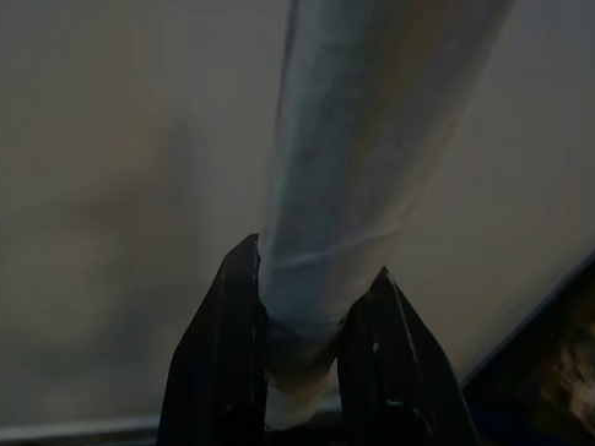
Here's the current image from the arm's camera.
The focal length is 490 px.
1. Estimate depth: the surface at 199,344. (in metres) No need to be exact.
0.07 metres.
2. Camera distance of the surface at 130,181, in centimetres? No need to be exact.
29 centimetres.
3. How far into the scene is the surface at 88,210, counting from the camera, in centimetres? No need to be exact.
30 centimetres.
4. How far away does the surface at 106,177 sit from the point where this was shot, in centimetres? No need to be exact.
29 centimetres.
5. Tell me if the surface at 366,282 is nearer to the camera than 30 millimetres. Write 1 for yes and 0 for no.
0
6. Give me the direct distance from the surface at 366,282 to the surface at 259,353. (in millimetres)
19 millimetres.
